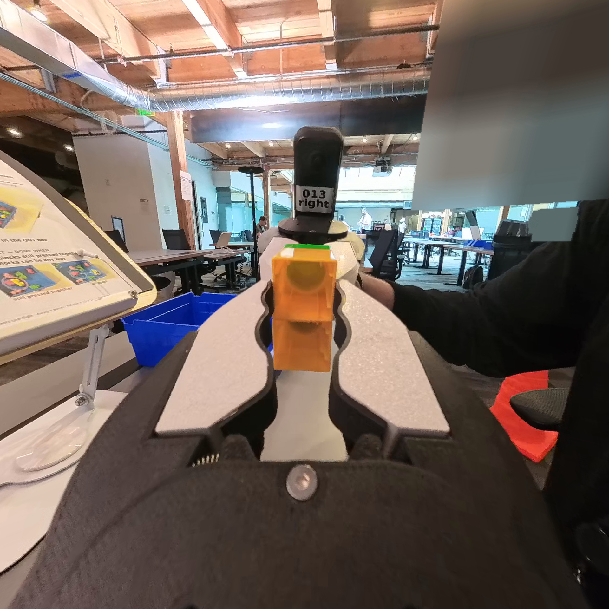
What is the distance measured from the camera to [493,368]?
1.202 feet

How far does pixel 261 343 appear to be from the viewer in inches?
3.45

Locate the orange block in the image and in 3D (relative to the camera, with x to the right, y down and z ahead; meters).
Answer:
(301, 313), at (-0.001, 0.004, 0.129)

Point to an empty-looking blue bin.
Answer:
(165, 323)

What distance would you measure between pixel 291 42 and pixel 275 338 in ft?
12.660

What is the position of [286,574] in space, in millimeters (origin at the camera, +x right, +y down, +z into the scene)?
(-3, 41, 39)

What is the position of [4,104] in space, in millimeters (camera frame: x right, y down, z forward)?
(-4651, -3102, 3963)

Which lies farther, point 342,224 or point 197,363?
point 342,224

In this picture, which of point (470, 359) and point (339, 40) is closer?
point (470, 359)

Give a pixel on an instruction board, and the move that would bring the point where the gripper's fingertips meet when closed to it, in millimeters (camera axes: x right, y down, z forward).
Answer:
[59, 257], offset (-303, -48, 173)

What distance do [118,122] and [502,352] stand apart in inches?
261.97

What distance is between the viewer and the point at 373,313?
0.333 ft

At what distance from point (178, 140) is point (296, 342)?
5.035 metres

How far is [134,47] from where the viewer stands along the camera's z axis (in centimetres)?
315.1

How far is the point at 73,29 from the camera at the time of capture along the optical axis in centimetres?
293.8

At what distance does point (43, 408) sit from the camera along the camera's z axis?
1.257 ft

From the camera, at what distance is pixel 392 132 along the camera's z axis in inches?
144.90

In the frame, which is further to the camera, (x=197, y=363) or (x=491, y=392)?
(x=491, y=392)

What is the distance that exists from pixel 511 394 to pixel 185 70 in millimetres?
5085

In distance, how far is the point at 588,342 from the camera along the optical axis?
257mm
